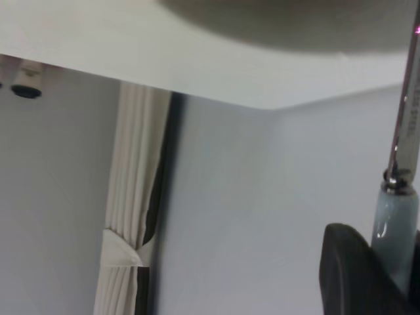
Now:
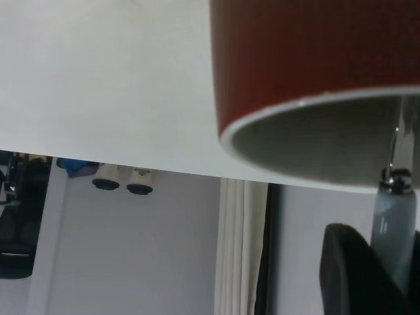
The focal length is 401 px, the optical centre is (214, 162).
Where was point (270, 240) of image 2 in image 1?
[168, 153]
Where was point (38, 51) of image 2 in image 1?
out of view
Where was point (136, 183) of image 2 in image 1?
[22, 84]
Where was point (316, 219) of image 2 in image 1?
[214, 133]
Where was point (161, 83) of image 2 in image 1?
out of view
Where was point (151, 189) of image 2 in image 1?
[39, 93]
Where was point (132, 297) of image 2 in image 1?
[17, 206]
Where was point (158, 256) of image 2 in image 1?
[48, 166]
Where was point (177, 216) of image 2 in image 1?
[70, 124]
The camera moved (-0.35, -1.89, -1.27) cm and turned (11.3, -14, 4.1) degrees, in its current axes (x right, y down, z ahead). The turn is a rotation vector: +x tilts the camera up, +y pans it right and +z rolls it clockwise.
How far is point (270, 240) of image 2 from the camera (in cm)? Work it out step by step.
In image 1: (168, 153)
Lens distortion: small
Without the rotation = (168, 153) rotated by (-11.3, 14, -4.1) degrees = (269, 233)
Shift in y = 233 - 240 = -7 px, too small to triangulate
Depth by eye: about 103.9 cm
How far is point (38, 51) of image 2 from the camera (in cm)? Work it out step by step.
In image 1: out of view, so can't triangulate
Depth by eye: about 29.0 cm
